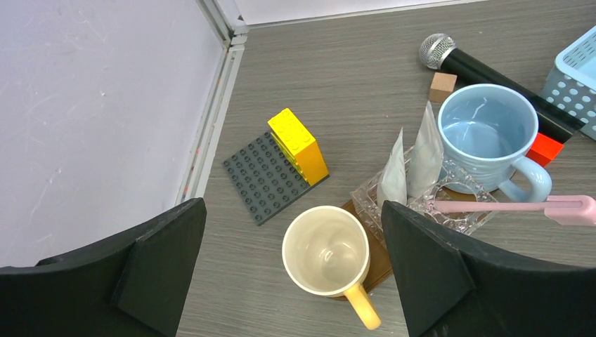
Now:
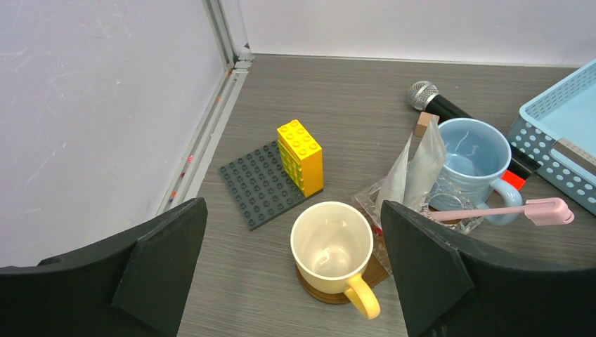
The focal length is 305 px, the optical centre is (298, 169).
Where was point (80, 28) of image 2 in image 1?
[46, 48]
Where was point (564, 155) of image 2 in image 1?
out of view
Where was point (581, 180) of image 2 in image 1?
out of view
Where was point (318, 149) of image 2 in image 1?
[312, 140]
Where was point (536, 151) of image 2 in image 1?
[579, 106]
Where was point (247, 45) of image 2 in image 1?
[240, 17]
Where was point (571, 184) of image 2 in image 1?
out of view
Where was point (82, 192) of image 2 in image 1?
[90, 210]
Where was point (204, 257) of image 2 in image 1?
[216, 255]
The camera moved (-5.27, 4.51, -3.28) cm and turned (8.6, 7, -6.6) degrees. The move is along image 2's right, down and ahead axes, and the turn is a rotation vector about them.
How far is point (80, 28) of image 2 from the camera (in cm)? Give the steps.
Match in image 1: (46, 48)
Lens distortion: small
Corrected for the turn = (46, 48) rotated by (-8.6, -7, 6.6) degrees = (8, 57)
Parallax in x = 8 - 80 = -72 px
Pixels from centre = 8 - 298 = -290 px
Depth = (focal length * move right - pixels from centre * move ahead) / parallax = (305 * (-5.27) - (-290) * (-3.28)) / (-72) = (-1607.35 - 951.2) / (-72) = -2558.55 / (-72) = 35.5 cm
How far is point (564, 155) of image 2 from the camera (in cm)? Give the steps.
Match in image 1: out of view, so can't triangulate
Estimated depth ≈ 39.2 cm
